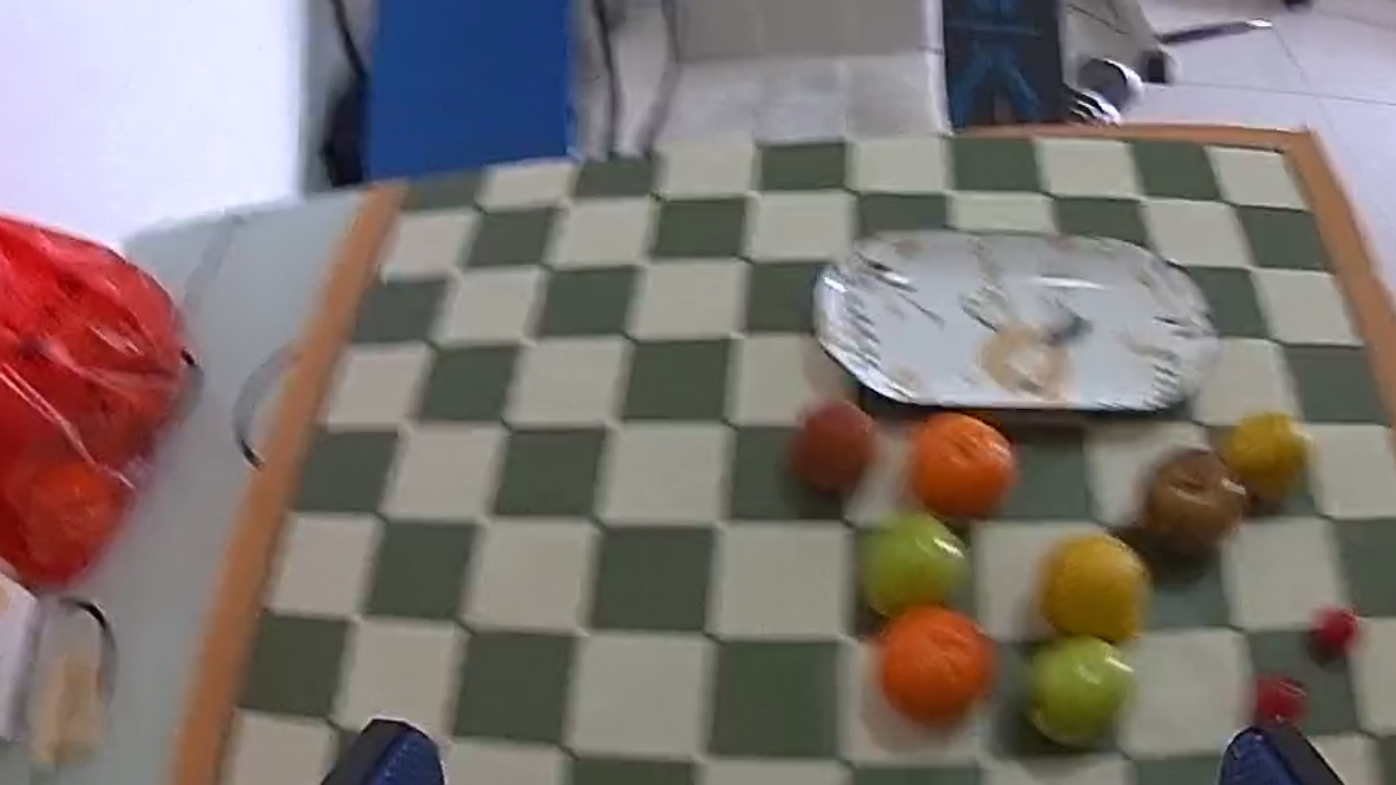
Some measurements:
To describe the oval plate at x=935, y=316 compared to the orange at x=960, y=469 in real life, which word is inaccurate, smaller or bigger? Smaller
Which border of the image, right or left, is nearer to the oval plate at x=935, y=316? Right
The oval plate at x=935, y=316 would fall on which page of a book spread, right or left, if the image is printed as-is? Right
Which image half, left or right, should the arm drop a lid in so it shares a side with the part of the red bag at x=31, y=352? Left
